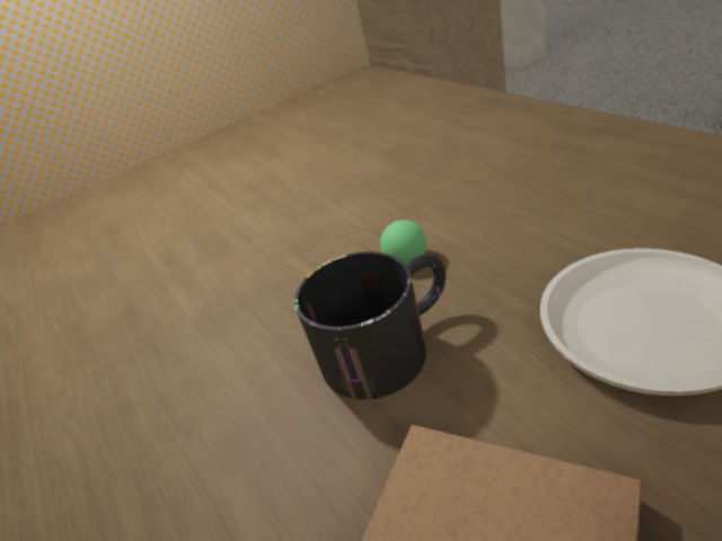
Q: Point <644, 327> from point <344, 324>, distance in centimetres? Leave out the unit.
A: 22
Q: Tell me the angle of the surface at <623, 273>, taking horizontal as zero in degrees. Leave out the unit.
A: 25
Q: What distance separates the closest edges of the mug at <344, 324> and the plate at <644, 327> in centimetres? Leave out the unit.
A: 7
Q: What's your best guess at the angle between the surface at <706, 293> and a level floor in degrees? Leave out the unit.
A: 21
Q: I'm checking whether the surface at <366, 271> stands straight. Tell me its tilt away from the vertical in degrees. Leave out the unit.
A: 0
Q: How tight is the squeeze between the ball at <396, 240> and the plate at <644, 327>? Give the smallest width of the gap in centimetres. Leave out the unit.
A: 12
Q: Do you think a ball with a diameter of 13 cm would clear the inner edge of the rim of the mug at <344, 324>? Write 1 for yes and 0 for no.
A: 0
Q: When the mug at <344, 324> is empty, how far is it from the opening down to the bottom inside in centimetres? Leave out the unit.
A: 7
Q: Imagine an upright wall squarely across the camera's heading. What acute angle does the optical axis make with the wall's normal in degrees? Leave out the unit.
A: 36
